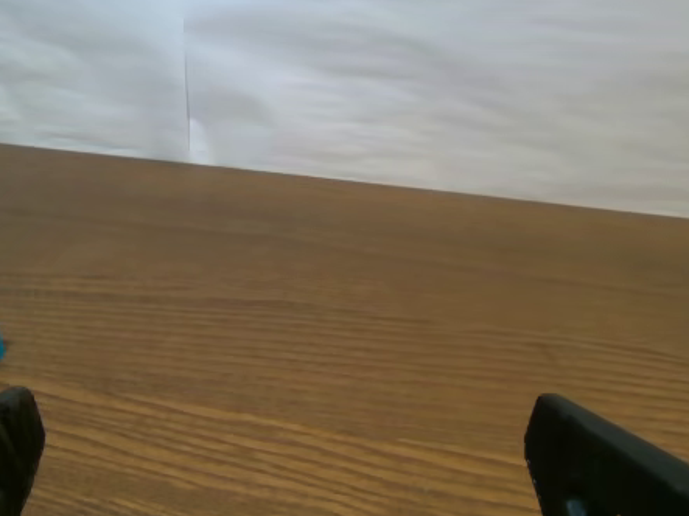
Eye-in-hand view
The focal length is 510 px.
<question>90 cm: is the white wrinkled backdrop seen at x=439, y=86 farther than that from the camera?</question>
<answer>no</answer>
<question>In this picture, how far from the camera is the point at x=269, y=380 (cm)?</question>
<answer>34.1 cm</answer>
<question>How far is the point at x=269, y=380 to the white wrinkled backdrop seen at x=439, y=86 (cm)?</question>
<answer>38.7 cm</answer>
<question>Report the depth difference of the point at x=160, y=115 with respect to the point at x=140, y=320. Give it in cm.</question>
<answer>23.6 cm</answer>
